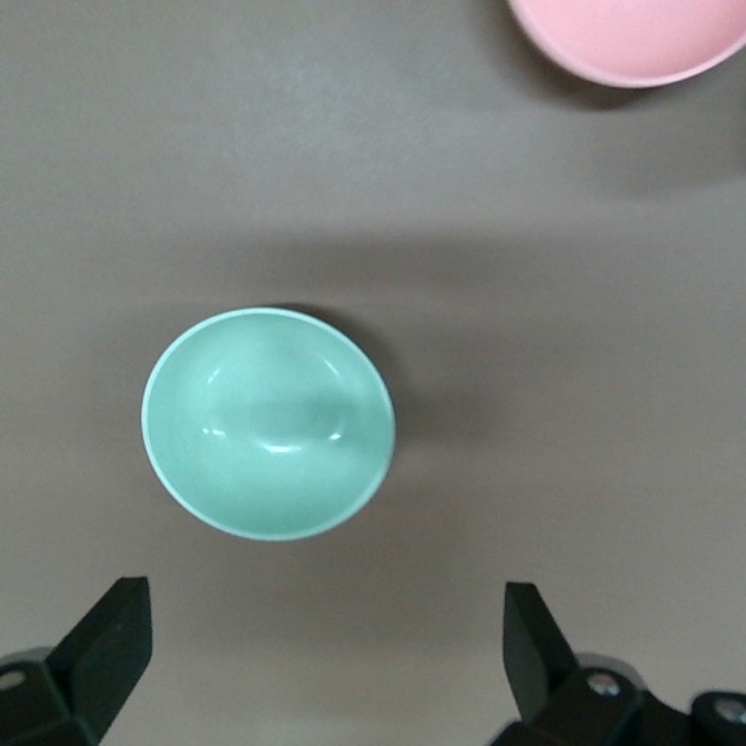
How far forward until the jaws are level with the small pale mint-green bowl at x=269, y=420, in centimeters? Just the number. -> 20.7
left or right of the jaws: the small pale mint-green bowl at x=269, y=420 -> left
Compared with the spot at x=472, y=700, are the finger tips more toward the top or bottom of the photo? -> top
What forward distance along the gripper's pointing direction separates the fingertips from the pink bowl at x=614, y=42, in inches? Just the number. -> 5.9
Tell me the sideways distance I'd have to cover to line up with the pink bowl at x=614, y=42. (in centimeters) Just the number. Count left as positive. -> -13.0
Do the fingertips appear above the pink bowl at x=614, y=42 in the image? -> no
